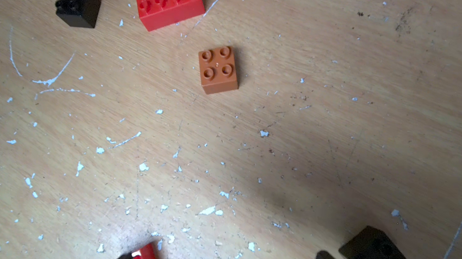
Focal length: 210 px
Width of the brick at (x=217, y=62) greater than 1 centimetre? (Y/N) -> Y
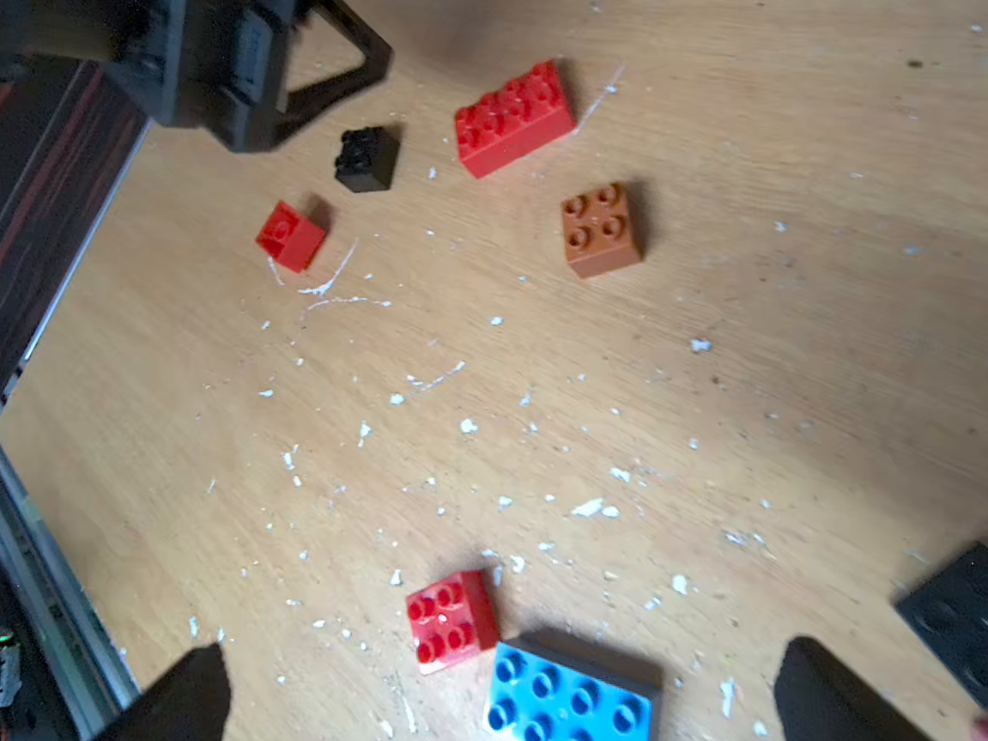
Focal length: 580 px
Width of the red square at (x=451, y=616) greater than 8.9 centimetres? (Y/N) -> N
